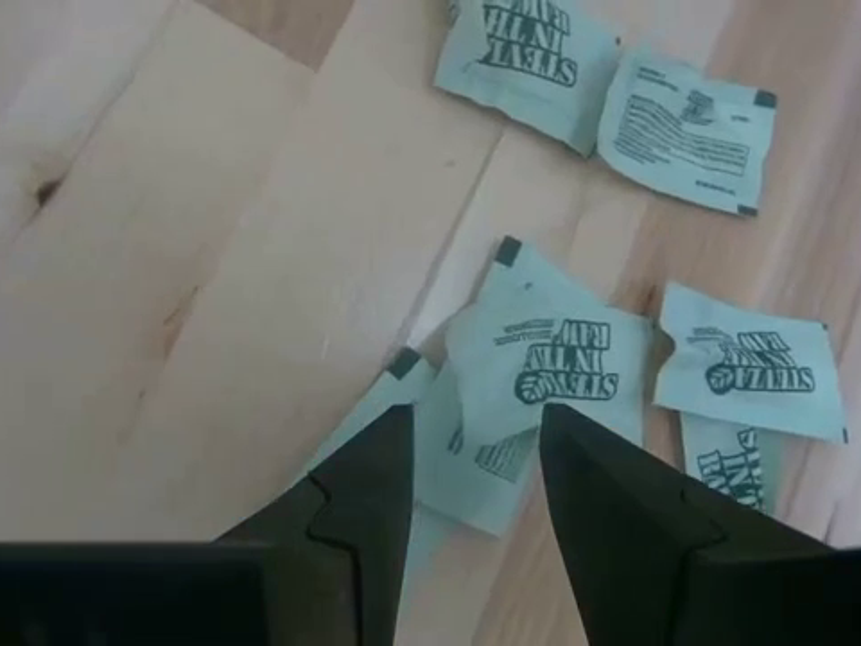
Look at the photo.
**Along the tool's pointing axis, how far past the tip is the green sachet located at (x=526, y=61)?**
Approximately 55 mm.

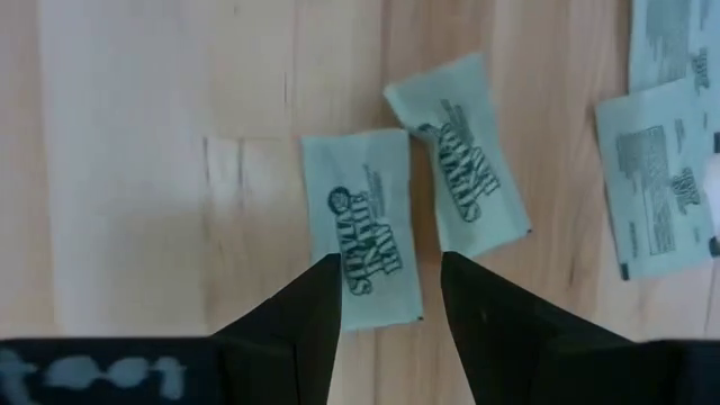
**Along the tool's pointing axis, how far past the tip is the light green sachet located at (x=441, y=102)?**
Approximately 14 mm.

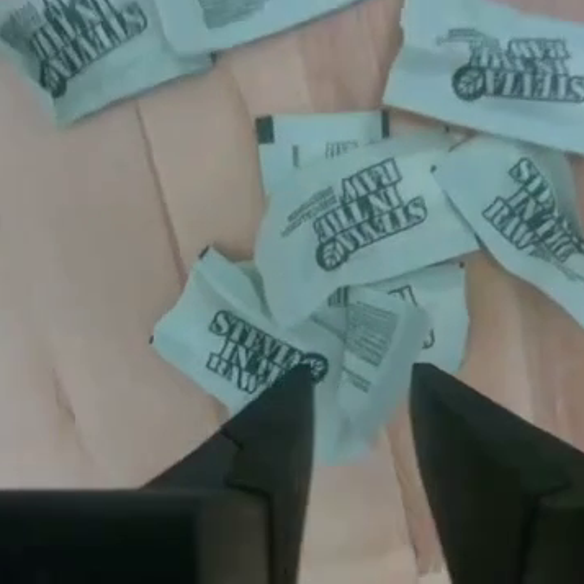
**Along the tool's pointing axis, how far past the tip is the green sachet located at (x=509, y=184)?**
Approximately 45 mm.

